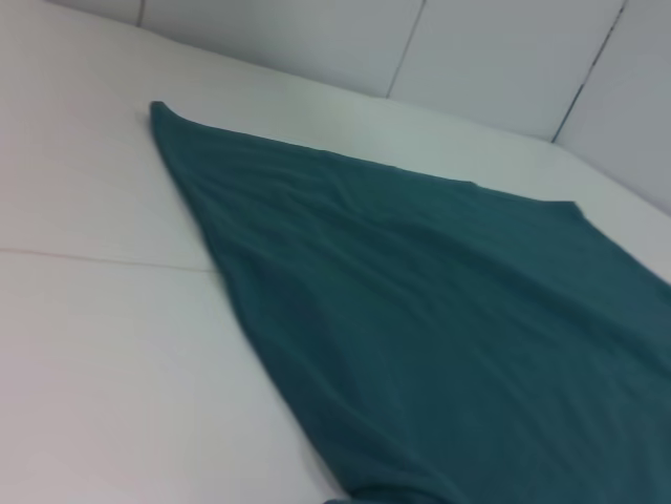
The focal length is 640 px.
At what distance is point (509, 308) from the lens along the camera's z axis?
0.488m

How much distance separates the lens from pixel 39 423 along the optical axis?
24.8cm

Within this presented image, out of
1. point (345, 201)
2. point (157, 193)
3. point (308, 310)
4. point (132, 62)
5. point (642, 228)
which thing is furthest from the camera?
point (642, 228)

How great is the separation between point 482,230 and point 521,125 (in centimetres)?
60.2

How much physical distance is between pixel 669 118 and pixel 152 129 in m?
0.843

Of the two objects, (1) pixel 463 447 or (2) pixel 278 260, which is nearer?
(1) pixel 463 447

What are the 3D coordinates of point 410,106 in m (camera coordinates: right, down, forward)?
(0.133, -0.244, 1.043)

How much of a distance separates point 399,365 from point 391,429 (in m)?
0.061

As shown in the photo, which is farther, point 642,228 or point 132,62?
point 642,228

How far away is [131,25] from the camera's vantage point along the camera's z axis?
853 millimetres

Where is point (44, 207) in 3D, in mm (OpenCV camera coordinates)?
(-170, -29, 385)

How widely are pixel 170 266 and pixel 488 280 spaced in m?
0.265

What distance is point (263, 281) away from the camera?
0.392 metres

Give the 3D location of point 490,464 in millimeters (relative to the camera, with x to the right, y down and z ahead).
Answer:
(79, 102, 315)

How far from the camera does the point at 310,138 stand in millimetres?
704

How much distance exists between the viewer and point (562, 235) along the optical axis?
0.706 meters

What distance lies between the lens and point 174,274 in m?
0.371

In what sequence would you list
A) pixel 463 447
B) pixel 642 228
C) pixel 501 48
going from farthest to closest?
1. pixel 501 48
2. pixel 642 228
3. pixel 463 447

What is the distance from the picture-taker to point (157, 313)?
33.3 cm

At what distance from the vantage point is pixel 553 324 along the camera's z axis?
1.601ft

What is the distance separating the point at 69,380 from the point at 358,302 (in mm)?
191

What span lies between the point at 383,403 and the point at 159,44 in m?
0.650

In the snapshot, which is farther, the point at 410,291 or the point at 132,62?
the point at 132,62
